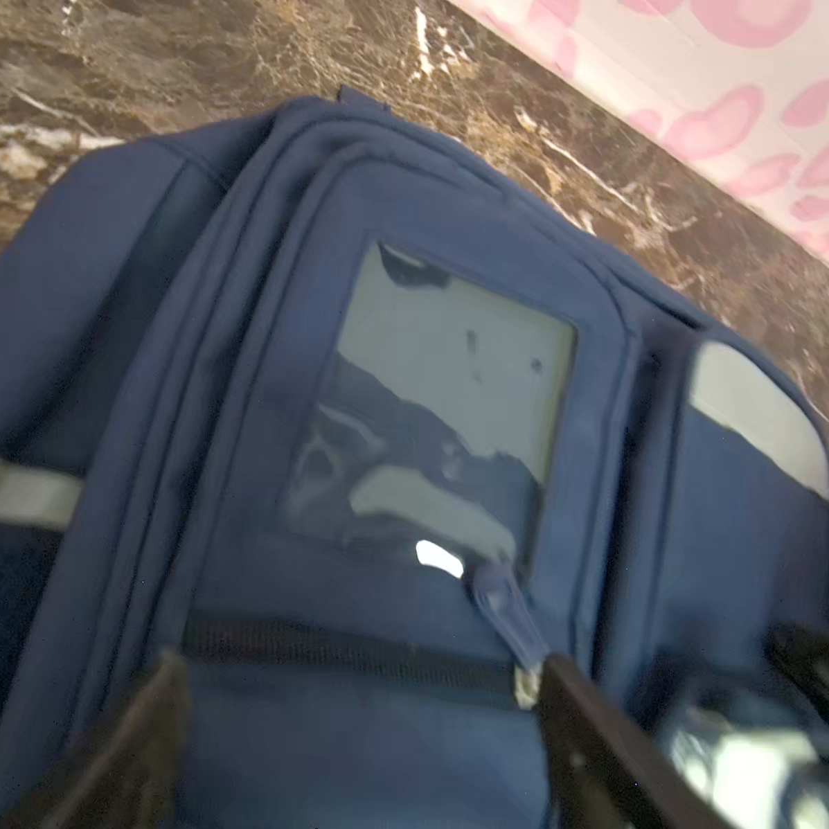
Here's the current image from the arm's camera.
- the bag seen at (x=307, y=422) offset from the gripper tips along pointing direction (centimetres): 3.8
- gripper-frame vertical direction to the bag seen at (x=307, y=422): up
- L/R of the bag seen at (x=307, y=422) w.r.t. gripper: left
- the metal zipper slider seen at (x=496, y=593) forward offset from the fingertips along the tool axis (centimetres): 3.1
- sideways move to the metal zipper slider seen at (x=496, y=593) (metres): 0.039 right
